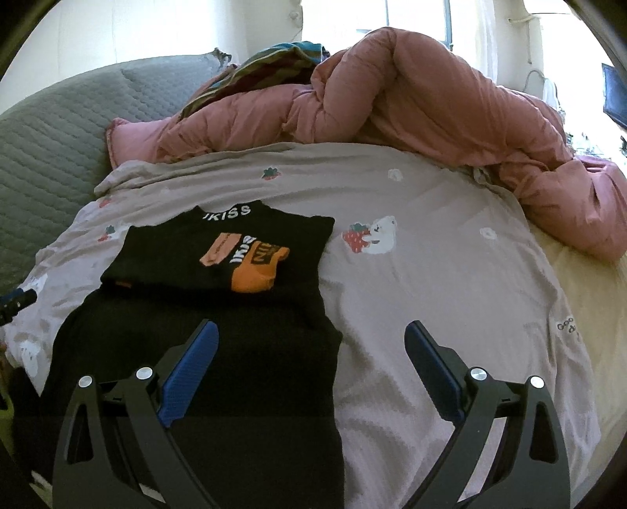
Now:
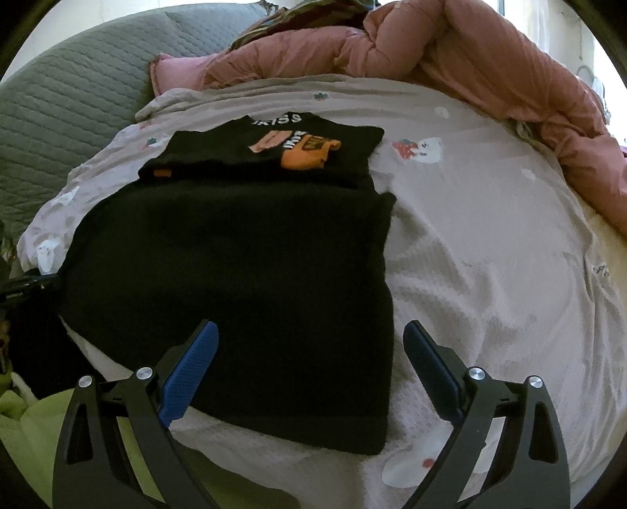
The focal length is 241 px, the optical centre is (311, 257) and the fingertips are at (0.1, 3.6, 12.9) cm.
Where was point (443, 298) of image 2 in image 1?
[388, 426]
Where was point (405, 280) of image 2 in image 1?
[354, 411]
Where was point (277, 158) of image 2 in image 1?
[227, 282]
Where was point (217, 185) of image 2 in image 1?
[174, 314]
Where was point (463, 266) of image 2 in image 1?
[410, 388]
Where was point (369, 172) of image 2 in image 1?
[319, 286]
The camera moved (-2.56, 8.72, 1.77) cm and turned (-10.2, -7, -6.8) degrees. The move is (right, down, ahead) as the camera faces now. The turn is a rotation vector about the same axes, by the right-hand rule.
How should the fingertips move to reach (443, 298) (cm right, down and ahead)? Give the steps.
Match in image 1: (388, 426)
Lens distortion: too large to triangulate
Estimated depth ~ 14.9 cm
Right of the camera ~ 9.2 cm
Down from the camera ~ 2.9 cm
Offset = (right, down, depth) - fingertips = (9.2, 2.9, 14.9) - (0.1, 3.6, 12.9) = (9.1, -0.7, 2.0) cm
Between the fingers? no
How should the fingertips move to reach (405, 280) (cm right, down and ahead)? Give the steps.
Match in image 1: (354, 411)
Lens distortion: too large to triangulate
Estimated depth ~ 16.6 cm
Right of the camera ~ 6.8 cm
Down from the camera ~ 1.7 cm
Offset = (right, down, depth) - fingertips = (6.8, 1.7, 16.6) - (0.1, 3.6, 12.9) = (6.7, -1.9, 3.7) cm
Between the fingers? no
